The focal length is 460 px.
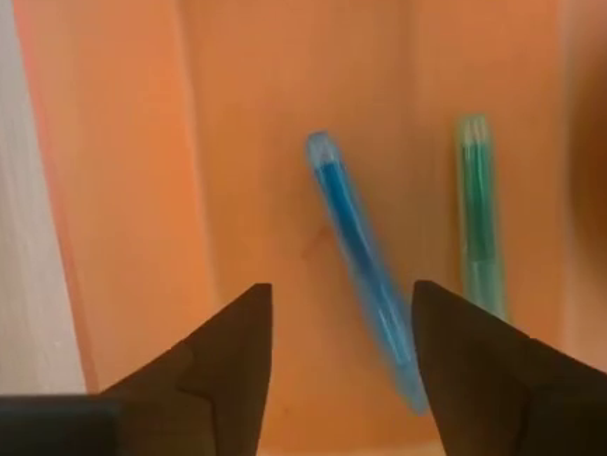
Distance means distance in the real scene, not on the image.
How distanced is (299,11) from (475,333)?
99 mm

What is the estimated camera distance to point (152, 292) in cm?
14.3

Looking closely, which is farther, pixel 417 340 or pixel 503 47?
pixel 503 47

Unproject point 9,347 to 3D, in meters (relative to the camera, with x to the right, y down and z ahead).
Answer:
(-0.095, 0.038, 0.145)

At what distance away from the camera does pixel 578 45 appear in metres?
0.129

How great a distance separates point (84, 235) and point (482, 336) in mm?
117

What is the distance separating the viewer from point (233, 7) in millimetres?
128

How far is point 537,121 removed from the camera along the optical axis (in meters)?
0.134

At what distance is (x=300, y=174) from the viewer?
136mm

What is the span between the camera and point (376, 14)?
0.129m

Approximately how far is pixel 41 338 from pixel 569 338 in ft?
0.558

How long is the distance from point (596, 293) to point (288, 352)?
99 millimetres

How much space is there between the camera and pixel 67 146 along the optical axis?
135 millimetres

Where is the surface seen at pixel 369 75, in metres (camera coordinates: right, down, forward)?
(0.019, -0.044, 0.132)

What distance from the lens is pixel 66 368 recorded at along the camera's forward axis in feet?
0.482

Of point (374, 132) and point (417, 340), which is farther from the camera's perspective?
point (374, 132)

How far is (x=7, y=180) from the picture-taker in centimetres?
13.6

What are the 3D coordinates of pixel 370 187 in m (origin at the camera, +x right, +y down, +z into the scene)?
(0.020, -0.012, 0.137)

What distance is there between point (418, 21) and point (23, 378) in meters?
0.166

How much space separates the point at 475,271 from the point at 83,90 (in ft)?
0.421

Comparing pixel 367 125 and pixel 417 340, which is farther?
pixel 367 125
